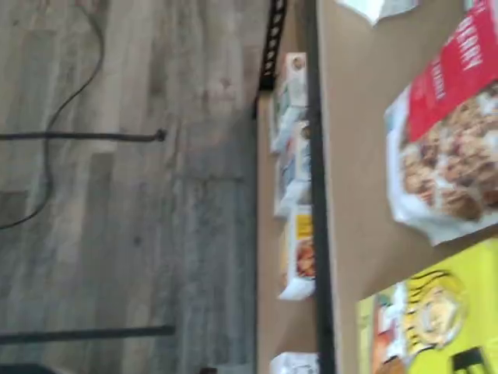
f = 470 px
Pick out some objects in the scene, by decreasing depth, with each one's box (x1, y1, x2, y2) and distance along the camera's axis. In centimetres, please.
- white box: [270, 53, 308, 153], 89.4 cm
- white and yellow box: [274, 121, 310, 218], 87.1 cm
- white and yellow box: [279, 205, 315, 301], 80.0 cm
- red and white granola bag: [385, 0, 498, 245], 29.3 cm
- yellow cereal box: [357, 238, 498, 374], 21.0 cm

